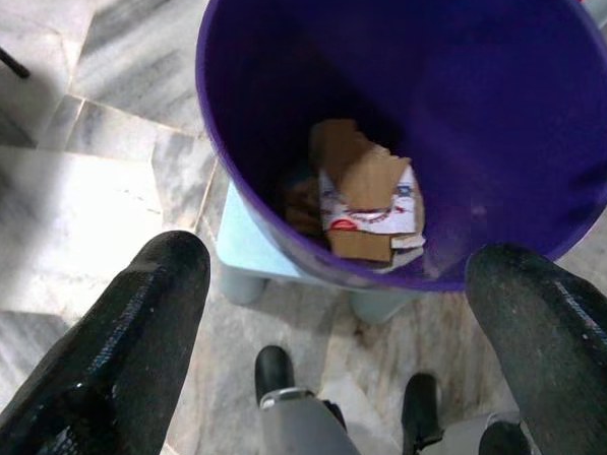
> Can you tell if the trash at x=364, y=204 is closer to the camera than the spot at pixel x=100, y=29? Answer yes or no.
yes
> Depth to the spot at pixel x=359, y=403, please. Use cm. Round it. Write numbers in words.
sixty-nine centimetres
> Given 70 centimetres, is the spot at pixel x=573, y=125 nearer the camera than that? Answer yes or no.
yes
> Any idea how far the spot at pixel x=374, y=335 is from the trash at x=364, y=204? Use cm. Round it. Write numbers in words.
thirty-three centimetres
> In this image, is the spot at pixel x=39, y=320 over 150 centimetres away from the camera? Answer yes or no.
no
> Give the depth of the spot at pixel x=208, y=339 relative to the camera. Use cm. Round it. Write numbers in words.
seventy centimetres
